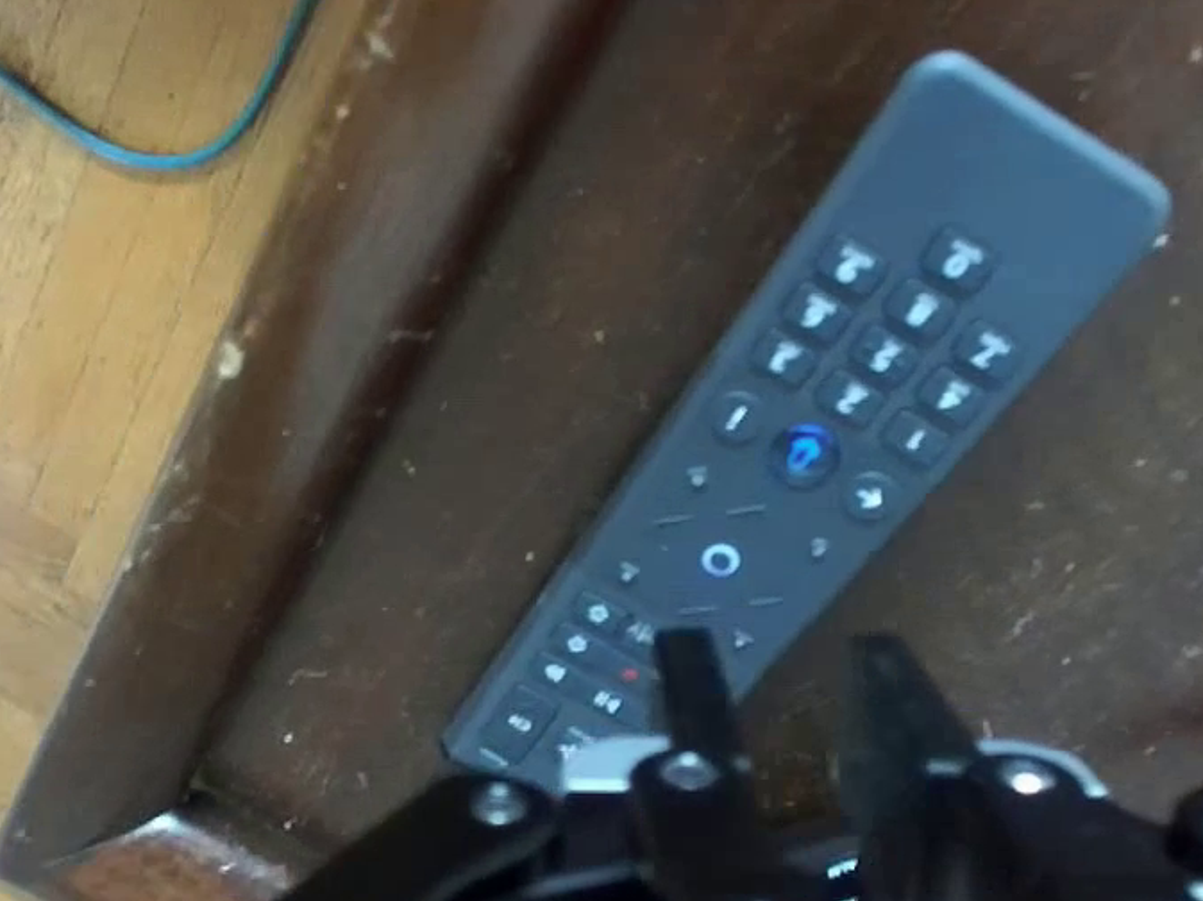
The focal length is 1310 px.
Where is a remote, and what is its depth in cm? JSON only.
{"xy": [982, 222], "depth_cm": 20.2}
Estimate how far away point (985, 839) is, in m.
0.120
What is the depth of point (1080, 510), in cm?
25.1
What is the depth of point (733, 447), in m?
0.232
